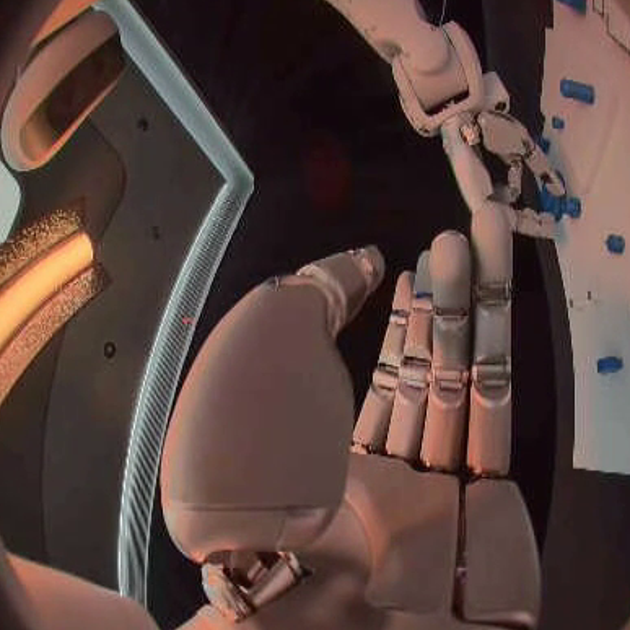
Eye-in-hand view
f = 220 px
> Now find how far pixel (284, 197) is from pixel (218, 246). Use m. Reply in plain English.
From pixel (218, 246) to pixel (284, 197) it is 0.501 meters.
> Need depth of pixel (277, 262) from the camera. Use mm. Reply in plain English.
The distance between the lens and pixel (277, 262) is 1101 millimeters.
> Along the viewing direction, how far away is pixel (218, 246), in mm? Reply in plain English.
Looking through the camera, pixel (218, 246) is about 1378 millimeters away.
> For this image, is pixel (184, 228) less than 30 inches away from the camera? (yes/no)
no
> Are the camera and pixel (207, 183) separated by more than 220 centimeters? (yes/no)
no
